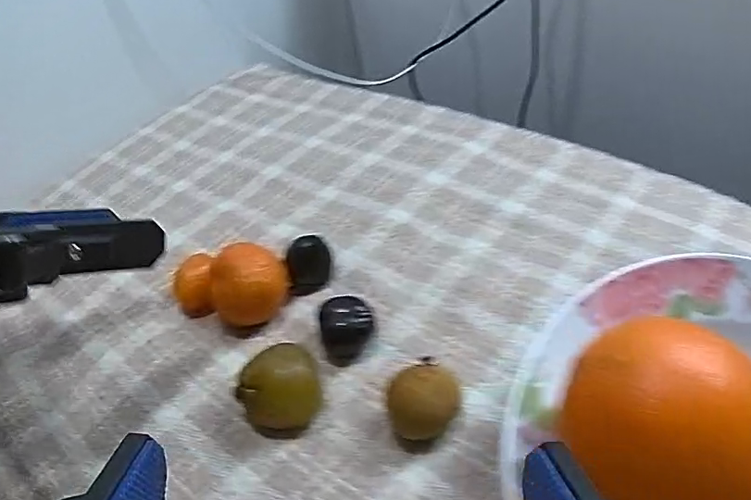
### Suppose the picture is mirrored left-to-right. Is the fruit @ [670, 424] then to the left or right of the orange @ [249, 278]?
Left

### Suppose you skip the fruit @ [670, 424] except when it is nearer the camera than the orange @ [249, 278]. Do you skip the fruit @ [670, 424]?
No

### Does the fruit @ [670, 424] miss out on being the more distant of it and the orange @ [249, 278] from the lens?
Yes

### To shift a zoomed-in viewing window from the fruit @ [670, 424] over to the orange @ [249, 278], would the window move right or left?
Left

